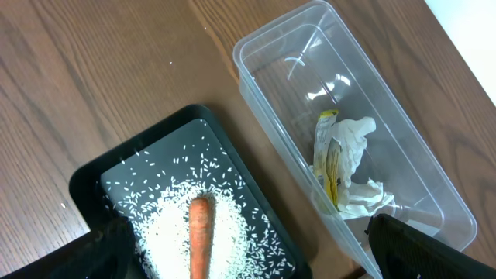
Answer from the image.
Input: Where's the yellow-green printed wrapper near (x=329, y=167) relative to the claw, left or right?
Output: right
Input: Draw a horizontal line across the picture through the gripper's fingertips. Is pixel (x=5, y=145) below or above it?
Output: above
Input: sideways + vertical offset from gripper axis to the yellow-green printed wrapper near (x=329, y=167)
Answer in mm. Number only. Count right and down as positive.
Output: [95, 88]
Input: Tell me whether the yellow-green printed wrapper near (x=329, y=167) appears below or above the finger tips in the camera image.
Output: above
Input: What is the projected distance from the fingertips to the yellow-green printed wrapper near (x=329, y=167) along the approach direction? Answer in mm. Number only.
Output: 183
